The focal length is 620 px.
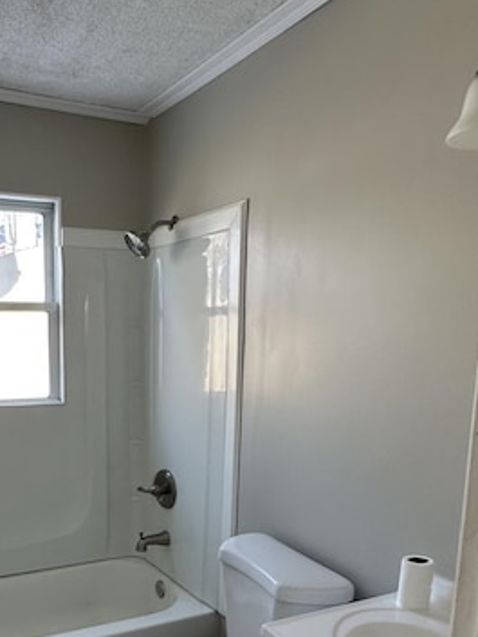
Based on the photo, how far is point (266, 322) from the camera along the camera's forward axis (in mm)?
2183

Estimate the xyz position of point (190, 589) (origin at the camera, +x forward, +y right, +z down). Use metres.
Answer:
(2.54, -0.21, 1.18)

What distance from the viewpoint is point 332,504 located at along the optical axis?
6.13 ft

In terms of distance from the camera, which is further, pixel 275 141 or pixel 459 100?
pixel 275 141

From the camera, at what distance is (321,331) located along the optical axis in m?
1.96

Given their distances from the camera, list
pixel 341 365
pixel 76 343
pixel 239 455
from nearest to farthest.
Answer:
pixel 341 365 < pixel 239 455 < pixel 76 343

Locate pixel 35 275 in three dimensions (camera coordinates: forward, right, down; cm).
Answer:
(282, -94, -18)

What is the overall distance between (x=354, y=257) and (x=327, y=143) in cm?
36

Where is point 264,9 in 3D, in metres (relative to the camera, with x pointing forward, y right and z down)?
(2.13, 0.05, -0.89)

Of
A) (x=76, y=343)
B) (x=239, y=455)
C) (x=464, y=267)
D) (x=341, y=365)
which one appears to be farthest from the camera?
(x=76, y=343)

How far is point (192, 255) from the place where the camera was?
2604mm

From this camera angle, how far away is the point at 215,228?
2.44m

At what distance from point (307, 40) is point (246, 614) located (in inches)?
68.4

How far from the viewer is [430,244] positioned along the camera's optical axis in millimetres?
1667

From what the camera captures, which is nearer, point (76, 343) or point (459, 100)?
point (459, 100)

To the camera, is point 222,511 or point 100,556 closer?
point 222,511

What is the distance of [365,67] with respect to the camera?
190 cm

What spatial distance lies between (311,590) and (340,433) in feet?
1.52

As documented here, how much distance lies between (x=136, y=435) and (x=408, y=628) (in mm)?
1815

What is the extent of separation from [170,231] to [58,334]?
0.68 meters

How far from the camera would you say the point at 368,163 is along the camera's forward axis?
6.10ft

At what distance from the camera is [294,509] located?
2004 mm

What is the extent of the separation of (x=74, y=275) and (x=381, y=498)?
1.72m
